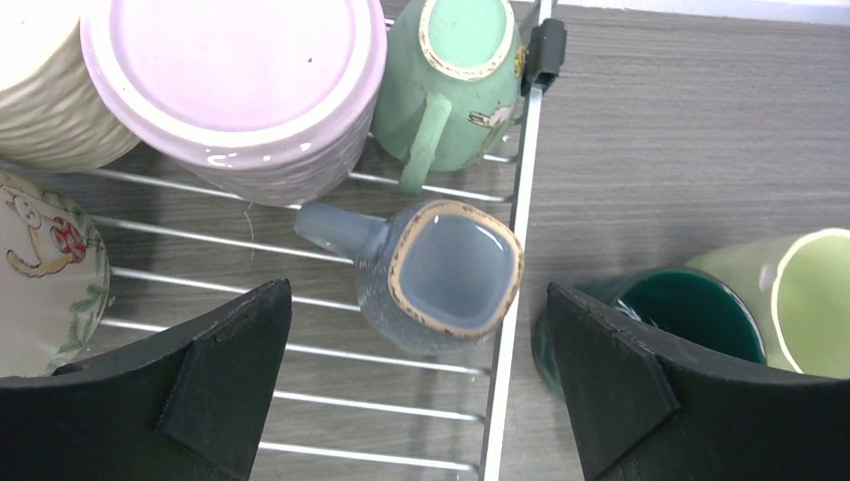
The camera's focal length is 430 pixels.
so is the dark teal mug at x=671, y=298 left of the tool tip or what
No
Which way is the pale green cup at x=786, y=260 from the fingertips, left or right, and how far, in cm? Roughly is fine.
The sideways correction needed to align the end effector with the pale green cup at x=786, y=260 is 18 centimeters right.
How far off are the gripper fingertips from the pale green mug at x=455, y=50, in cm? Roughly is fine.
From the end effector fingertips to the pale green mug at x=455, y=50 it is 11 centimeters.
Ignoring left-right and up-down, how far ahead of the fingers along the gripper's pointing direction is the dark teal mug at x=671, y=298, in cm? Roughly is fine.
The dark teal mug at x=671, y=298 lies ahead of the gripper tips, along the gripper axis, by 5 centimeters.
